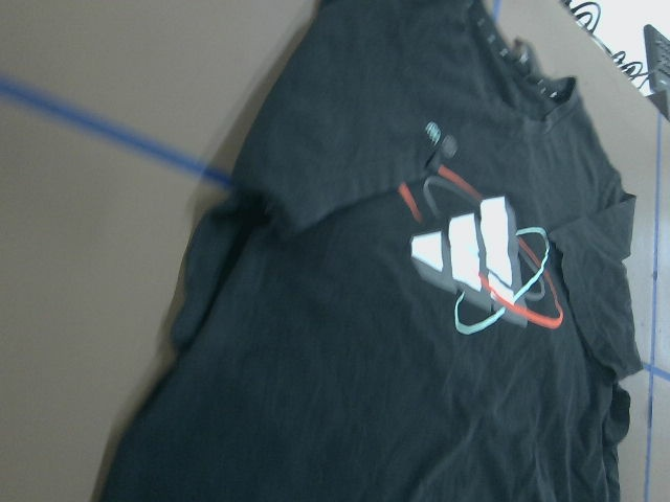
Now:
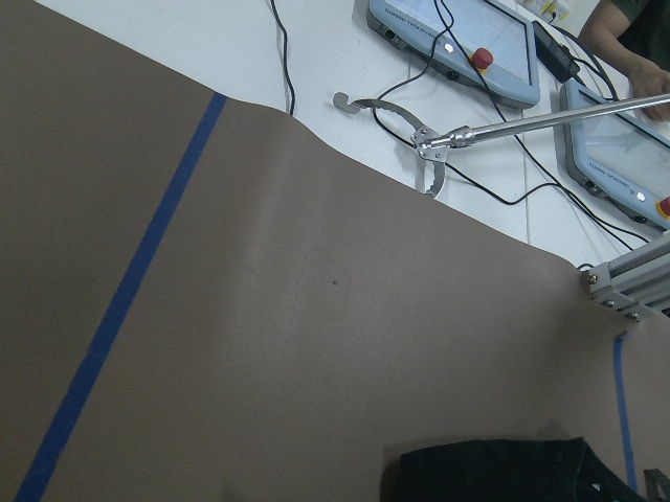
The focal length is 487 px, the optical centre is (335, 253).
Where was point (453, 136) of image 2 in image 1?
out of view
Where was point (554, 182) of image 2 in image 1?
out of view
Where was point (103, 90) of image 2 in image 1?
out of view
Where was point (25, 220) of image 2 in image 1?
out of view
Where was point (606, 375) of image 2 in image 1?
out of view
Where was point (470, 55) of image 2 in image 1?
out of view
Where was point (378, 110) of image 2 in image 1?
out of view
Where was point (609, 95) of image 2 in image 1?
out of view
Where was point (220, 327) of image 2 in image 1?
out of view
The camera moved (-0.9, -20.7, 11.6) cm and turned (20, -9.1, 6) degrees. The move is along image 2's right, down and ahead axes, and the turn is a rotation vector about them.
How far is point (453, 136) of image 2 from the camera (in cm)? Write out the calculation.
Match in image 1: out of view, so can't triangulate
Estimated depth: about 60.4 cm
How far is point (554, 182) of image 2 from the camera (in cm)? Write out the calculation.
Match in image 1: out of view, so can't triangulate
Estimated depth: about 71.7 cm
